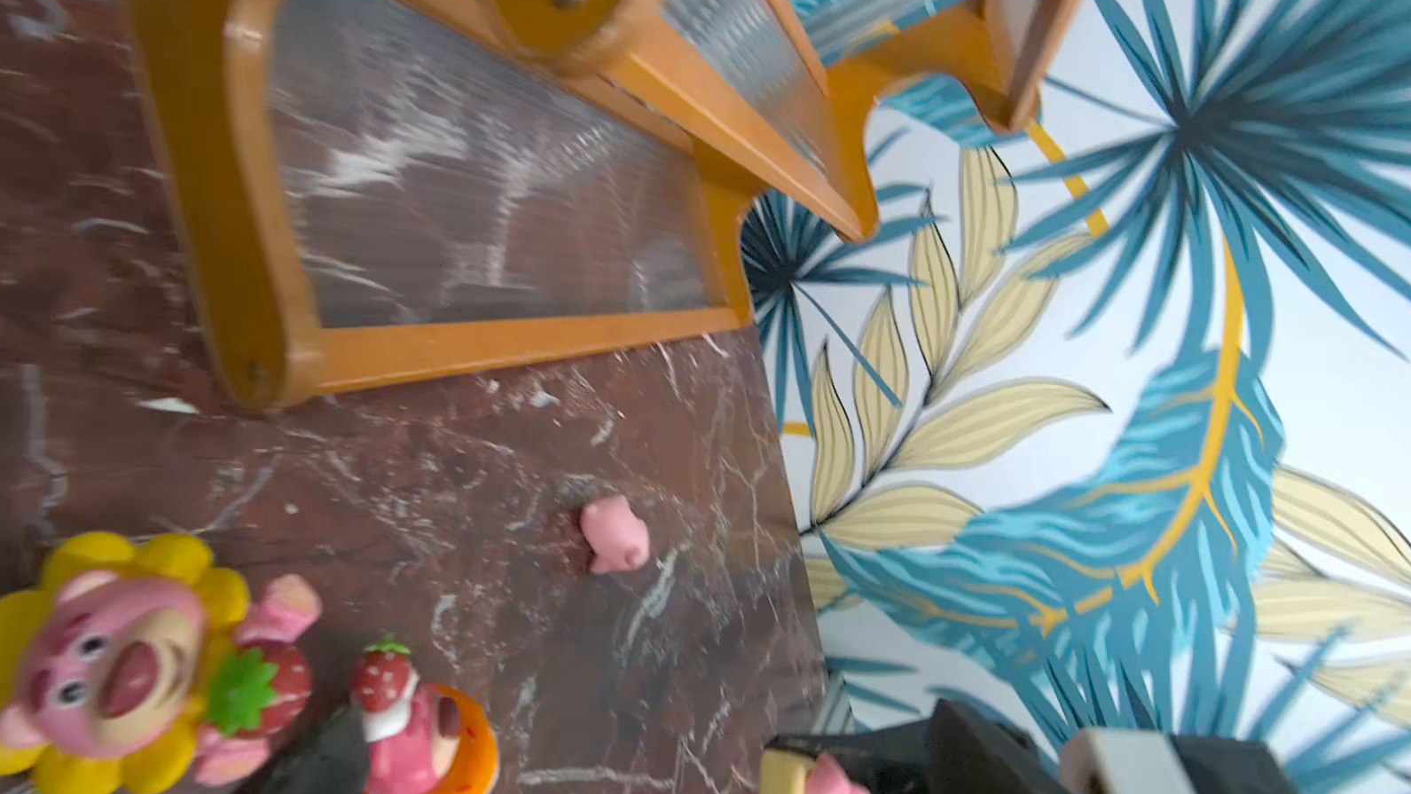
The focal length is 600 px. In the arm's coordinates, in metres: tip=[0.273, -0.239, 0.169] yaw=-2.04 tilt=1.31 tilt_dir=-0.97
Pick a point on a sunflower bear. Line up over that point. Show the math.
Sunflower bear: at (140, 678)
Going straight down, the gripper lands at: (229, 744)
Gap right in the picture ≈ -0.021 m
Gap up in the picture ≈ 0.012 m
Picture right, in the arm's axes = (cos(yaw), sin(yaw)) = (cos(-2.04), sin(-2.04)) = (-0.452, -0.892)
Picture up, in the arm's axes = (-sin(yaw), cos(yaw)) = (0.892, -0.452)
Move = gap right × picture right + gap up × picture up = -0.021 × (-0.452, -0.892) + 0.012 × (0.892, -0.452) = (0.020, 0.013) m
New position = tip + move = (0.273, -0.239) + (0.020, 0.013) = (0.293, -0.226) m
Length of the move = √(0.020² + 0.013²) = 0.024 m
Lined up before the move (within 0.02 m)? 0.024 ≥ 0.02, so no
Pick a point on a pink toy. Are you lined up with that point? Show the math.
Pink toy: at (619, 538)
Going straight down, the gripper lands at: (229, 744)
Gap right in the picture ≈ 0.186 m
Gap up in the picture ≈ 0.101 m
Picture right, in the arm's axes = (cos(yaw), sin(yaw)) = (cos(-2.04), sin(-2.04)) = (-0.452, -0.892)
Picture up, in the arm's axes = (-sin(yaw), cos(yaw)) = (0.892, -0.452)
Move = gap right × picture right + gap up × picture up = 0.186 × (-0.452, -0.892) + 0.101 × (0.892, -0.452) = (0.006, -0.212) m
New position = tip + move = (0.273, -0.239) + (0.006, -0.212) = (0.279, -0.451) m
Length of the move = √(0.006² + (-0.212)²) = 0.212 m
Lined up (within 0.02 m)? 0.212 ≥ 0.02, so no
